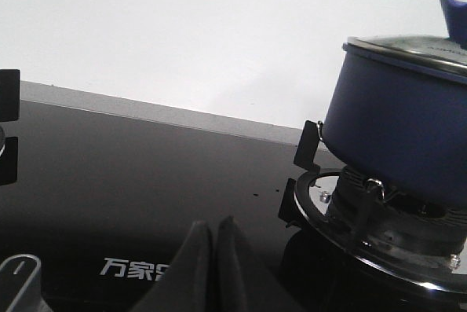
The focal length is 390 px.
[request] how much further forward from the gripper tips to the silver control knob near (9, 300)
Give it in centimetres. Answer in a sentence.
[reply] Ignoring sideways offset, the silver control knob near (9, 300) is ahead of the fingertips along the tool axis by 2.8 cm.
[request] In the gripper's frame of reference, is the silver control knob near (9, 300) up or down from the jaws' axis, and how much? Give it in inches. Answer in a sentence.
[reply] The TCP, moving up or down in the gripper frame to center on the silver control knob near (9, 300), needs to go 1.7 in down.
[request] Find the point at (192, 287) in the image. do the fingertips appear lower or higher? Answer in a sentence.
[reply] The fingertips are higher in the image.
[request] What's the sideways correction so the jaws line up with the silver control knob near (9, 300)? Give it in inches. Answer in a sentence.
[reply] Compared with the fingertips, the silver control knob near (9, 300) sits off to the side by 3.3 in to the left.
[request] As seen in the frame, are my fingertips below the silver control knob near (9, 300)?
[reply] Nope.
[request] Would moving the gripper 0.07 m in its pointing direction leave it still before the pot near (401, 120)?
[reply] yep
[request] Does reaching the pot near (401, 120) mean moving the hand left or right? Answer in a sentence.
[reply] The pot near (401, 120) is positioned to the gripper's right.
